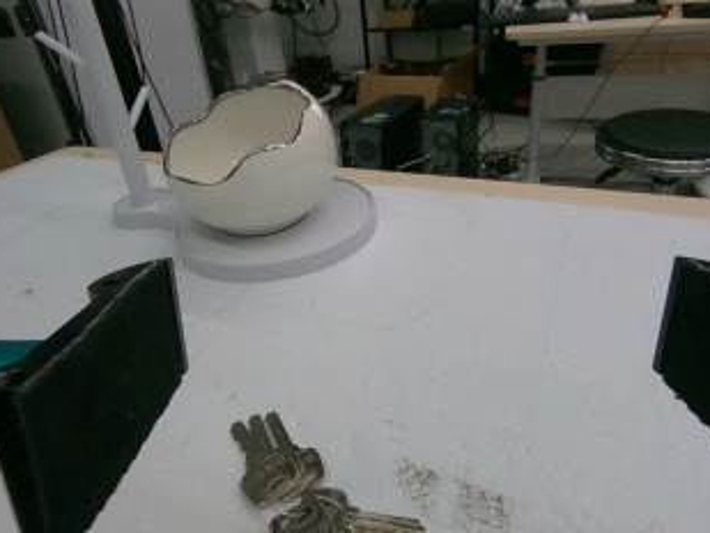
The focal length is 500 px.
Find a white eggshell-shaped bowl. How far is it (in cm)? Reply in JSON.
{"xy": [251, 157], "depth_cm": 33.6}
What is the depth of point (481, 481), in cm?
21.3
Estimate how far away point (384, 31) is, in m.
3.14
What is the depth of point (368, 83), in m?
2.94
